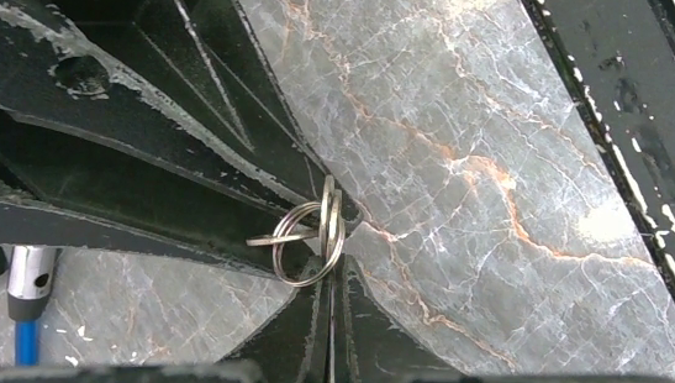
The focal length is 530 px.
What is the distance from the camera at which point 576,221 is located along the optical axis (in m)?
0.256

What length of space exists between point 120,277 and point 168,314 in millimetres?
40

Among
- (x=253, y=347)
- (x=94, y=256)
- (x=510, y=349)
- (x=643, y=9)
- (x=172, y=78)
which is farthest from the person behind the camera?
(x=94, y=256)

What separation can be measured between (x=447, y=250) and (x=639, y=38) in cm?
13.2

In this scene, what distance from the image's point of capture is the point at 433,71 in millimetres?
266

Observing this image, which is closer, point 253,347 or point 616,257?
point 253,347

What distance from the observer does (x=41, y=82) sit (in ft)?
0.298

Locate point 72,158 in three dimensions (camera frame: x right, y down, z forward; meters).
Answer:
(-0.059, -0.007, 0.119)

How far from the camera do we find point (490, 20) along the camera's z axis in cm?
25.5

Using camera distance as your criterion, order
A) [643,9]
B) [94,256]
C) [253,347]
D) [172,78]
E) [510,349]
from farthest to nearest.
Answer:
[94,256]
[510,349]
[643,9]
[172,78]
[253,347]

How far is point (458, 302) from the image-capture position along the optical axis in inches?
10.95

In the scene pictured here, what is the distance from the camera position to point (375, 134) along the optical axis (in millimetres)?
279

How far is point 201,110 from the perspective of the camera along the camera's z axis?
12.4 cm

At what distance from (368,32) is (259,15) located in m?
0.061

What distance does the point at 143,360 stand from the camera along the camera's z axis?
0.343m

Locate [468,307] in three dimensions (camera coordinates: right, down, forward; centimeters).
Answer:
(6.8, 6.0, 27.7)

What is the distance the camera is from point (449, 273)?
0.910ft

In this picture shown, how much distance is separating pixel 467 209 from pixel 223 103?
0.173 m

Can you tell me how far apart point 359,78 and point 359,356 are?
0.215m

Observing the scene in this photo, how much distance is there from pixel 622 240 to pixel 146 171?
0.723ft

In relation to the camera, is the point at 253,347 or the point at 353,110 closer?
the point at 253,347

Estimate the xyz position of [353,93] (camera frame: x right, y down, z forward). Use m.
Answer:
(0.008, -0.051, 0.280)

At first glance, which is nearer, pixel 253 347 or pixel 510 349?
pixel 253 347
